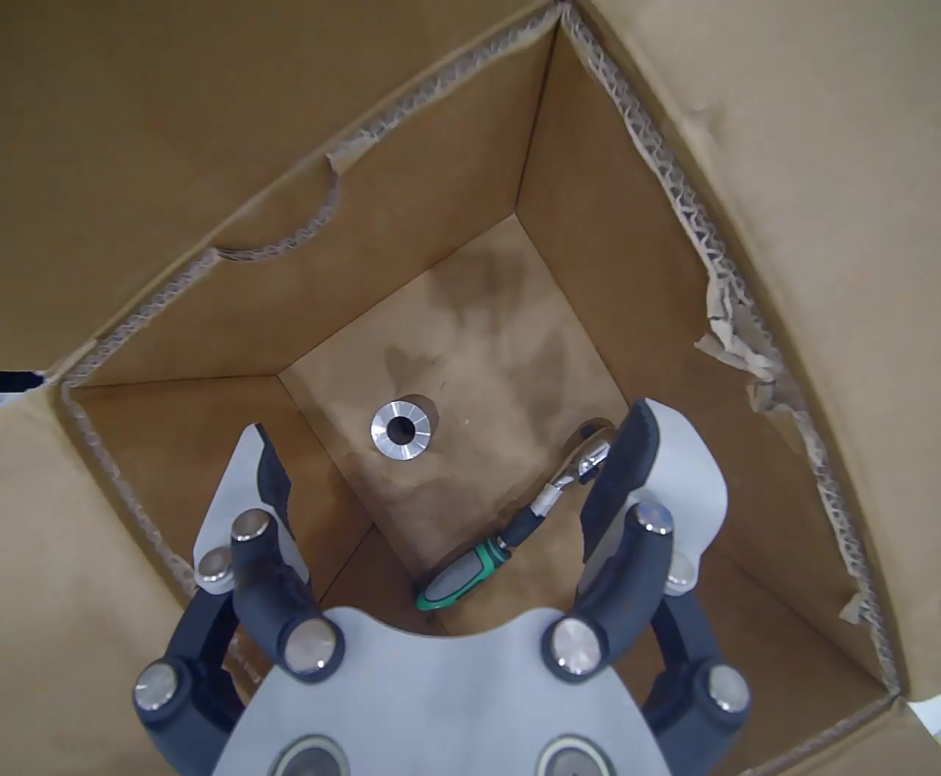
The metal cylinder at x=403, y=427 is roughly 0.042 meters across.
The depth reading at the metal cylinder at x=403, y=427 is 0.235 meters.
